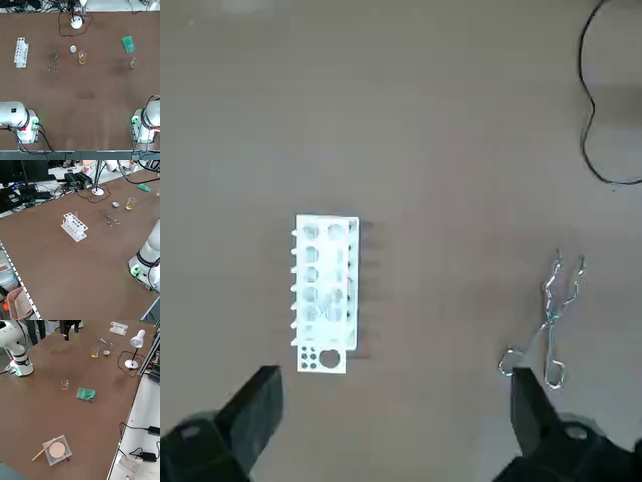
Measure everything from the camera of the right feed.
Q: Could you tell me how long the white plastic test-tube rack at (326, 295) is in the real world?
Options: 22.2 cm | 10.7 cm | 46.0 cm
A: 22.2 cm
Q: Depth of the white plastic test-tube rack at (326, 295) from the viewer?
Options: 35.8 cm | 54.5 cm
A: 54.5 cm
